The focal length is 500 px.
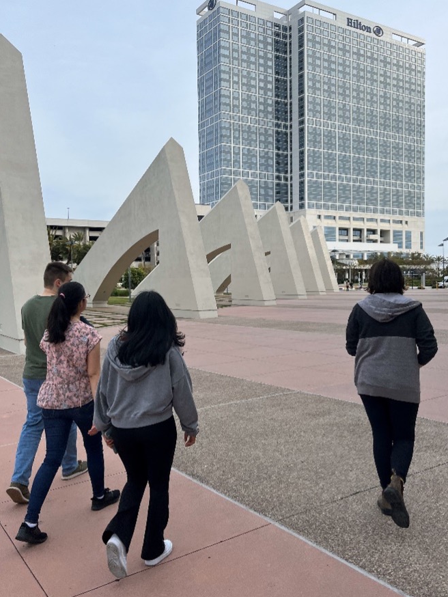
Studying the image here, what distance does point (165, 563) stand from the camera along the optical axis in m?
2.95

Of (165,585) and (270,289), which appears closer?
(165,585)

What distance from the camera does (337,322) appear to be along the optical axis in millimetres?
18336

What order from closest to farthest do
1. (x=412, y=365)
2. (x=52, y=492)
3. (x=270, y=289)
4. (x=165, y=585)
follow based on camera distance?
(x=165, y=585) < (x=412, y=365) < (x=52, y=492) < (x=270, y=289)

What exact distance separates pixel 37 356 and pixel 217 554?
6.48 ft

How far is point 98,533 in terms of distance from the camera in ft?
11.0

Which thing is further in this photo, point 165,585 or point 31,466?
point 31,466

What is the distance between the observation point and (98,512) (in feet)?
12.0

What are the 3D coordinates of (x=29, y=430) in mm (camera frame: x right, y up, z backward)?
(-1503, -1020, -3918)

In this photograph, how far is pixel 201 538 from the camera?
10.6ft

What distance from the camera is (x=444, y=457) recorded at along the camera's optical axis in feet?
14.8

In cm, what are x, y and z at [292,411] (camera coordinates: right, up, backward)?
(85, -140, -622)

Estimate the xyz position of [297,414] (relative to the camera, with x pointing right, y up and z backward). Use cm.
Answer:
(89, -140, -607)

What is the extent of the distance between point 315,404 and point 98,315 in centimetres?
1797

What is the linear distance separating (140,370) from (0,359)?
9.27 meters

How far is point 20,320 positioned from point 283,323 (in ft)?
30.8

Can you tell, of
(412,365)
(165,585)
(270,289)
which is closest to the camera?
(165,585)

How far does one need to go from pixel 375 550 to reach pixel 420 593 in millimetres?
448

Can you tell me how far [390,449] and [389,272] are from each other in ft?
4.06

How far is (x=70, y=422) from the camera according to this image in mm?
3487

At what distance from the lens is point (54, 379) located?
343 centimetres

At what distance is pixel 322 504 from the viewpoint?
362cm

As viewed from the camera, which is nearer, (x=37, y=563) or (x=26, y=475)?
(x=37, y=563)
